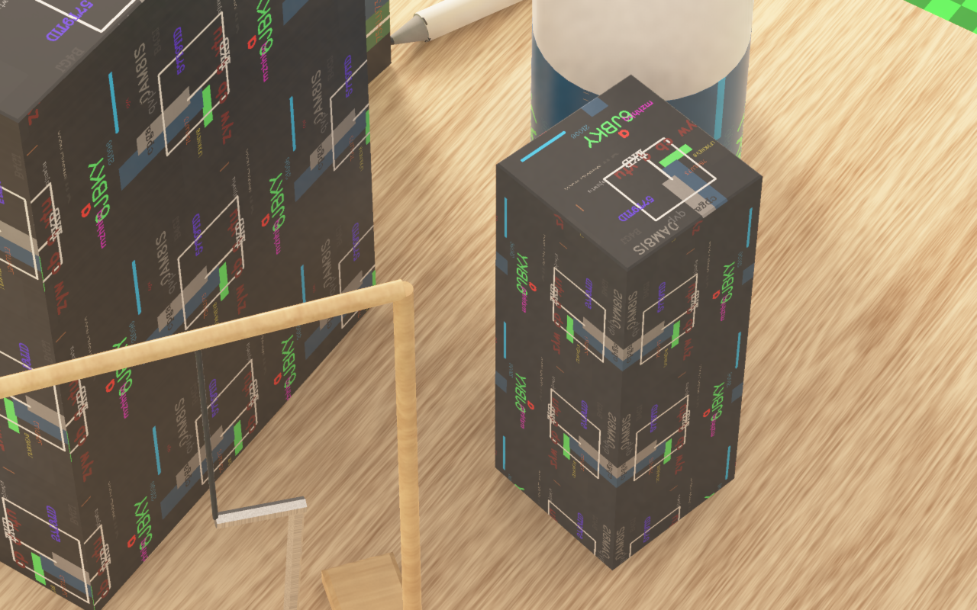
[request] How far is the box at x=622, y=317 from where the picture was taken in meters? Reply in plain English.
[reply] It's 1.2 m away.
[request] What distance separates the spot at x=375, y=148 from the box at x=622, y=317 in meters? Reply in plain English.
[reply] About 0.3 m.
[request] Between the spot at x=623, y=318 and the spot at x=523, y=112, which is further from where the shot was taken? Reply in plain English.
[reply] The spot at x=523, y=112 lies farther out.
[request] From the spot at x=420, y=423, how far is the spot at x=623, y=318 in meters? Reply in plain English.
[reply] Straight line: 0.2 m.
